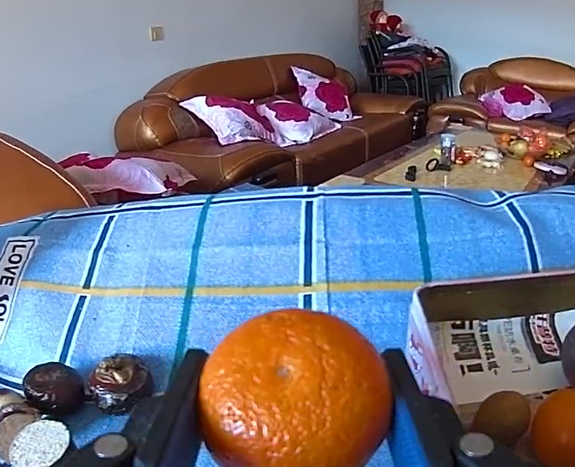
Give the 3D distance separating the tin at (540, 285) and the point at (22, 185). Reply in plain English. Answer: The distance separating the tin at (540, 285) and the point at (22, 185) is roughly 1050 millimetres.
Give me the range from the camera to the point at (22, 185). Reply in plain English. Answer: The point at (22, 185) is at a depth of 924 millimetres.
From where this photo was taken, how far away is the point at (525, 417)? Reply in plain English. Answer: Seen from the camera, the point at (525, 417) lies at a depth of 169 millimetres.
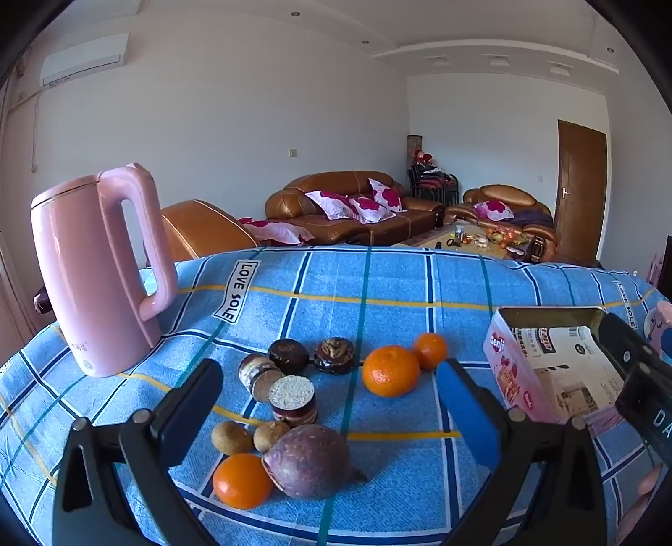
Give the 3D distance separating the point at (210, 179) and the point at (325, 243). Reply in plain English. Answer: The distance separating the point at (210, 179) and the point at (325, 243) is roughly 1185 millimetres.
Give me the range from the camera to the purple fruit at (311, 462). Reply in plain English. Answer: The purple fruit at (311, 462) is at a depth of 109 millimetres.
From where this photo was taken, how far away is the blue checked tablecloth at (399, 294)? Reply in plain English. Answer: Seen from the camera, the blue checked tablecloth at (399, 294) lies at a depth of 291 millimetres.
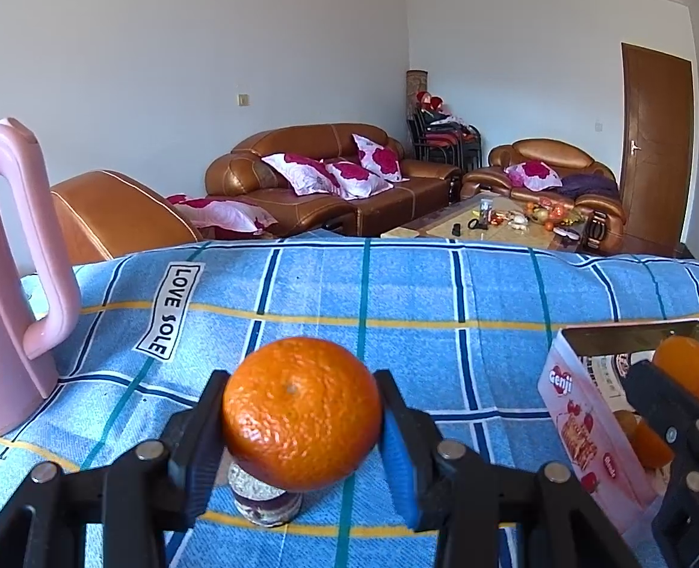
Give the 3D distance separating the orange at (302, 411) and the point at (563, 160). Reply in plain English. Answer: The distance separating the orange at (302, 411) and the point at (563, 160) is roughly 3860 millimetres.
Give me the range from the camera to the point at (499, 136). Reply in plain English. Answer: The point at (499, 136) is at a depth of 3705 millimetres.
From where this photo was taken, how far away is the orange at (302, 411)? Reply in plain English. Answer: Seen from the camera, the orange at (302, 411) lies at a depth of 88 millimetres.
